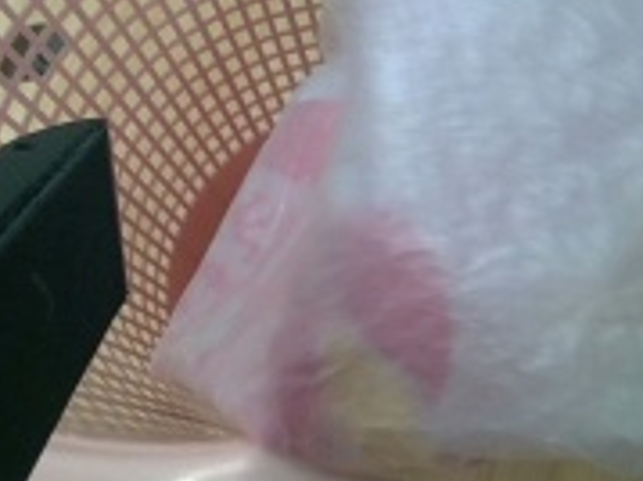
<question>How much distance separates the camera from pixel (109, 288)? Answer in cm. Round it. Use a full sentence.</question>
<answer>Pixel (109, 288) sits 10 centimetres from the camera.</answer>
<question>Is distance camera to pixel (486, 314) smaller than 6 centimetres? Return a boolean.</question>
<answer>false</answer>
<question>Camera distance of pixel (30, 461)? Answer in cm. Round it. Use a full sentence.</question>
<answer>From the viewpoint of this photo, pixel (30, 461) is 8 centimetres away.</answer>
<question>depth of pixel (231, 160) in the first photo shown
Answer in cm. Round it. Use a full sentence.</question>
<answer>The camera depth at pixel (231, 160) in the first photo shown is 37 centimetres.</answer>
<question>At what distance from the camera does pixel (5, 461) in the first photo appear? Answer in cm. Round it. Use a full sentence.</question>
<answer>The camera is separated from pixel (5, 461) in the first photo by 8 centimetres.</answer>
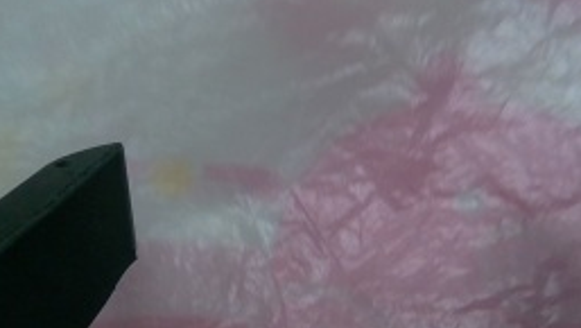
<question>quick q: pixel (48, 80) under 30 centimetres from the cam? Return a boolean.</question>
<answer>true</answer>
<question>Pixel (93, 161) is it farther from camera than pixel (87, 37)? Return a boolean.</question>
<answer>false</answer>
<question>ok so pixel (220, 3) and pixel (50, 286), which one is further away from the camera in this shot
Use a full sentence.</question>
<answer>Looking at pixel (220, 3) and pixel (50, 286), the one further back is pixel (220, 3).</answer>
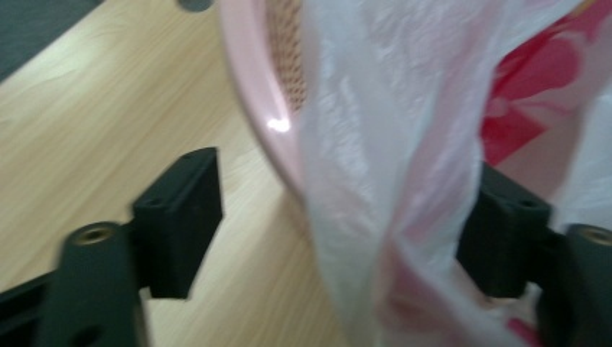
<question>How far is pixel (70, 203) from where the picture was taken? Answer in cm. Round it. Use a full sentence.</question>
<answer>The camera sees pixel (70, 203) at a depth of 31 centimetres.</answer>
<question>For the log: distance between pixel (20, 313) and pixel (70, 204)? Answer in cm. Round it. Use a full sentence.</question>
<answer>In the real scene, pixel (20, 313) and pixel (70, 204) are separated by 31 centimetres, point to point.</answer>
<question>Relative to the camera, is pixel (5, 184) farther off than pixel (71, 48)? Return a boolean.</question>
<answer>false</answer>
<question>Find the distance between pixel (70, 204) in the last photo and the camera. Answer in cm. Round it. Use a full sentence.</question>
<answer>The camera's distance to pixel (70, 204) in the last photo comes out to 31 centimetres.</answer>
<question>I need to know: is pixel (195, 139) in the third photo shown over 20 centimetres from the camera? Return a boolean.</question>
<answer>true</answer>
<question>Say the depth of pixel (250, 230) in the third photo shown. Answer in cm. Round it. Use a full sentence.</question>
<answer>The range from the camera to pixel (250, 230) in the third photo shown is 33 centimetres.</answer>
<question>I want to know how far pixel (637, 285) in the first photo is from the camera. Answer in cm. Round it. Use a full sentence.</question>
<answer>The image puts pixel (637, 285) in the first photo at a depth of 13 centimetres.</answer>
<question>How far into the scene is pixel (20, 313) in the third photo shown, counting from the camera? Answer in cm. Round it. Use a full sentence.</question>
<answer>The distance from the camera to pixel (20, 313) in the third photo shown is 6 centimetres.</answer>
